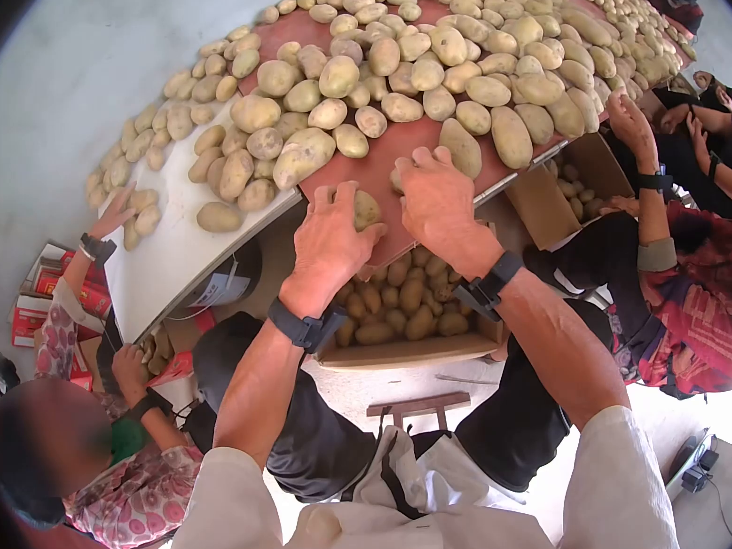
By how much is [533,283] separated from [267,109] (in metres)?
0.441

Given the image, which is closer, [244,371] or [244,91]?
[244,371]

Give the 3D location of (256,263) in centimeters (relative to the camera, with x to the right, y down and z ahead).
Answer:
(-33.9, -3.5, 84.7)

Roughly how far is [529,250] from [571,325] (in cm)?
60.7

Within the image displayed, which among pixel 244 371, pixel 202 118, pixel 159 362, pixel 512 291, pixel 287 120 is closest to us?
pixel 512 291

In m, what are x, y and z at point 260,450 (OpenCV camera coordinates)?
(-0.131, 0.213, 0.285)

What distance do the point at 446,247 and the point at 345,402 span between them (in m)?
0.696

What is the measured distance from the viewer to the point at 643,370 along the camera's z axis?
1.314 ft

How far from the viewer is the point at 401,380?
798 millimetres

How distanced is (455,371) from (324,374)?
0.388 m

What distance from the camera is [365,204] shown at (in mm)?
381

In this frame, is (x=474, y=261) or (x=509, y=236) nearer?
(x=474, y=261)

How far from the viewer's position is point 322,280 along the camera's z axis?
0.303 m

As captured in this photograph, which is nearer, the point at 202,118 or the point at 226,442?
the point at 226,442

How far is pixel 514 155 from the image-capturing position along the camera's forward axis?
370 millimetres

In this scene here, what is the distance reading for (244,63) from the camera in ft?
1.564

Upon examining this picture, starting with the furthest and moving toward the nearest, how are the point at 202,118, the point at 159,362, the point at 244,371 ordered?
the point at 159,362 > the point at 202,118 > the point at 244,371

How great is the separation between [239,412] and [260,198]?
323 millimetres

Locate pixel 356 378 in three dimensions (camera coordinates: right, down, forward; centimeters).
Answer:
(-3.2, 30.9, 82.4)

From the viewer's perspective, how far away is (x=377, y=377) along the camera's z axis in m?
0.814

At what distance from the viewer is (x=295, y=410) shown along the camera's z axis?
37.6 centimetres

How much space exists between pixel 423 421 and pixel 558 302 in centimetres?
67.8

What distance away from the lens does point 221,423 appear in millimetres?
281
